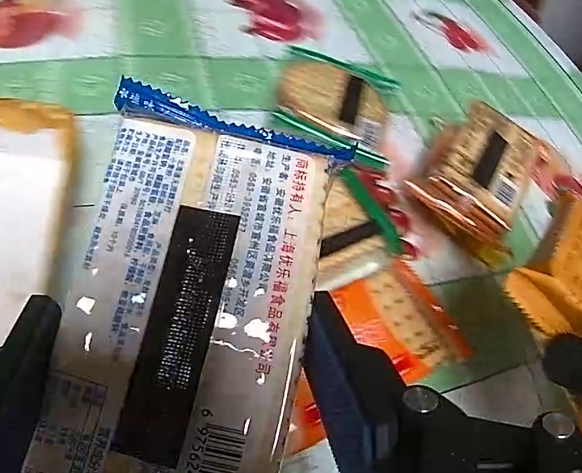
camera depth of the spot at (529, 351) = 26 cm
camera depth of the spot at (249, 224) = 11 cm
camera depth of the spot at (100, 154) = 25 cm
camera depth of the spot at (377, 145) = 29 cm
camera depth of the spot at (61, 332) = 10 cm
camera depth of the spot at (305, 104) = 29 cm
